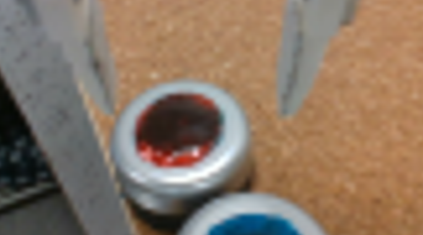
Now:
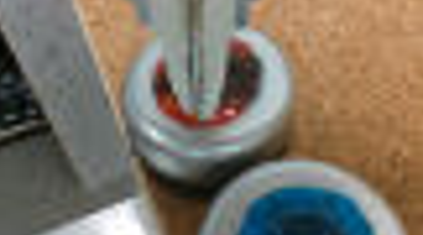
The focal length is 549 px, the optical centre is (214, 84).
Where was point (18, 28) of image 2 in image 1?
[30, 95]
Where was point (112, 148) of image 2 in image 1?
[121, 208]
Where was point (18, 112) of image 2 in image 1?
[30, 175]
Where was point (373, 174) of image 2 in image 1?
[322, 208]
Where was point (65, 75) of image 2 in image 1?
[74, 137]
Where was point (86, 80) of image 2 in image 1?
[95, 141]
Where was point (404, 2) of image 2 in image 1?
[354, 62]
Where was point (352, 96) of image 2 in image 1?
[307, 142]
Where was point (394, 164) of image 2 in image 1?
[340, 199]
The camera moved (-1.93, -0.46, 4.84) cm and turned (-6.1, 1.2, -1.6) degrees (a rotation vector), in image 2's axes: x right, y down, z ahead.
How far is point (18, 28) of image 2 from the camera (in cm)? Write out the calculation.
In image 1: (30, 95)
Lens distortion: small
Without the rotation = (30, 95) rotated by (6.1, -1.2, 1.6) degrees = (17, 31)
Shift in y = 31 - 28 = 3 px, too small to triangulate
Depth by eye ≈ 120.2 cm
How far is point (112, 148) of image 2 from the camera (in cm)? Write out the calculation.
In image 1: (121, 208)
Lens distortion: small
Without the rotation = (121, 208) rotated by (6.1, -1.2, 1.6) degrees = (108, 145)
Shift in x = 108 - 112 = -4 px, too small to triangulate
Depth by eye ≈ 161.6 cm
